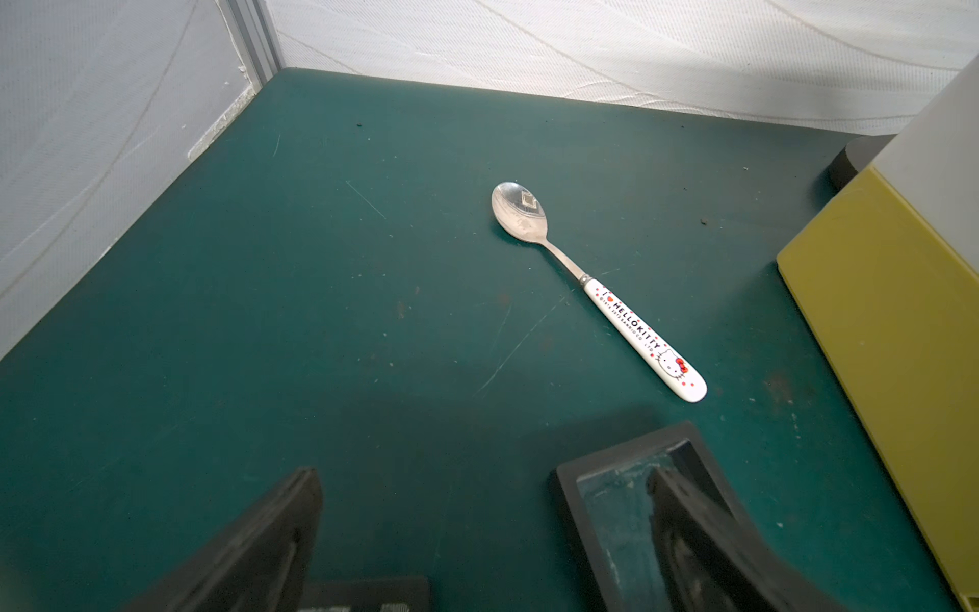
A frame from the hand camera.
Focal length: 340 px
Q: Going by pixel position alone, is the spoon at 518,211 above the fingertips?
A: Yes.
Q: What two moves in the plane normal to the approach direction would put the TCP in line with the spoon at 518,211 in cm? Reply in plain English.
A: Just 2.3 centimeters to the right and 3.2 centimeters up.
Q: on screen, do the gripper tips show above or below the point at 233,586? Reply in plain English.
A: The gripper tips appear above the point at 233,586 in the photo.
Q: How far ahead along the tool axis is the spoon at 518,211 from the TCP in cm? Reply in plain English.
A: Approximately 17.0 centimeters.
